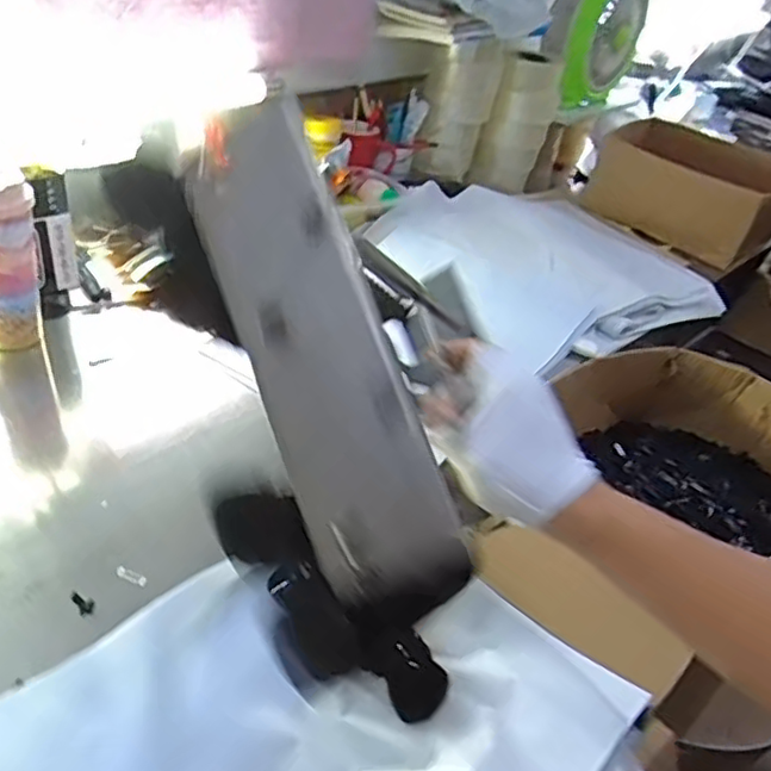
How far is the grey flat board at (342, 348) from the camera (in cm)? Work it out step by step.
Edge pixels: (237, 109), (433, 607)
Physical size ≈ 22.3 cm
Size in the image = sqrt((433 - 237)^2 + (607 - 109)^2) = 535 px
Focal length ≈ 710 px
Depth = focal length * physical size / size in the image = 710 * 22.3 / 535 = 29.6 cm
